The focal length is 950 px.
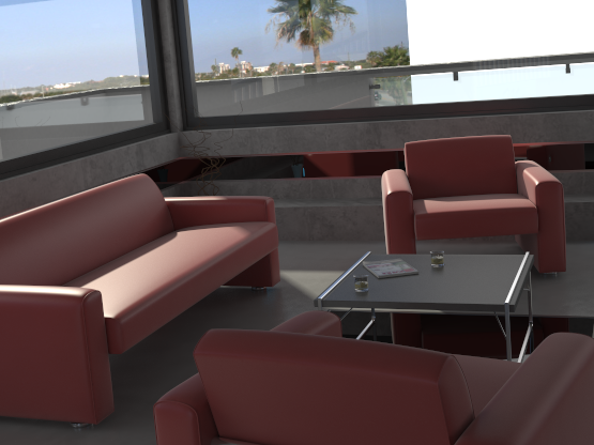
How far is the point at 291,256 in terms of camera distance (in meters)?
7.77

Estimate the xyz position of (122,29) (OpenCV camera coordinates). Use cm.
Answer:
(-154, -170, 822)

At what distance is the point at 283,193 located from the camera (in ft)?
28.6

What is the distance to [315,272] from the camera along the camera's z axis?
719 centimetres

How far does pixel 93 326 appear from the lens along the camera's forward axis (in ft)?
14.5

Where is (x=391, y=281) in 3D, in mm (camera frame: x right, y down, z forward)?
(500, 316, 5146)

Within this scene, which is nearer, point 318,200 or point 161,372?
point 161,372

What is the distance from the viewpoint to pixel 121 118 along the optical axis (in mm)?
8198

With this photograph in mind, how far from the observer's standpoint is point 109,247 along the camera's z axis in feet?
19.6

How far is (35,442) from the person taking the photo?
14.5 feet

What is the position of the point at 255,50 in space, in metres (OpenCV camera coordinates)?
(-0.39, -1.59, 8.71)

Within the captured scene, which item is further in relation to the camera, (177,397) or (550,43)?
(550,43)

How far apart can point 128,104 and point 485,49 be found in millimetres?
3112

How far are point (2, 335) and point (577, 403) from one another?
2732 millimetres

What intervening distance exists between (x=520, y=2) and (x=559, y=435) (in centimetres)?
571

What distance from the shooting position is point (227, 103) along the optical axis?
890 cm

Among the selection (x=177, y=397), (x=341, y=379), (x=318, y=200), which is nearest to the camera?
(x=341, y=379)

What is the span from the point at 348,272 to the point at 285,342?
8.45 feet

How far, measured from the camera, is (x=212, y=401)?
2993 mm

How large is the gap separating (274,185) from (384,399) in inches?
242

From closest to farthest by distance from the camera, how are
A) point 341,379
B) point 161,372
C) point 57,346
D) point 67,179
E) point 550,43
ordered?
point 341,379 → point 57,346 → point 161,372 → point 67,179 → point 550,43

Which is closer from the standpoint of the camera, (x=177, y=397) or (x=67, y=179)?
(x=177, y=397)

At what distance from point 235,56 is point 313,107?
2.90 ft
